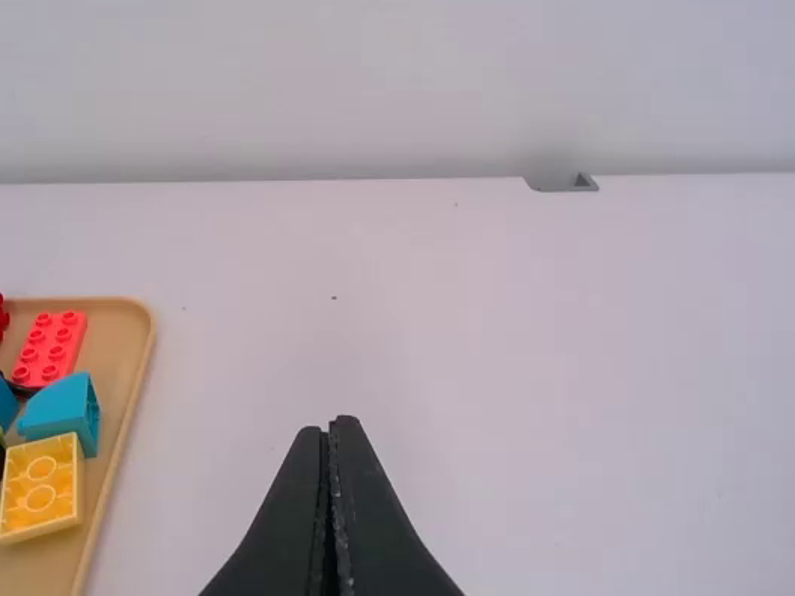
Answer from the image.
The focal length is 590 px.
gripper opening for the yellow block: 3.7 cm
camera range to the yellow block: 26.7 cm
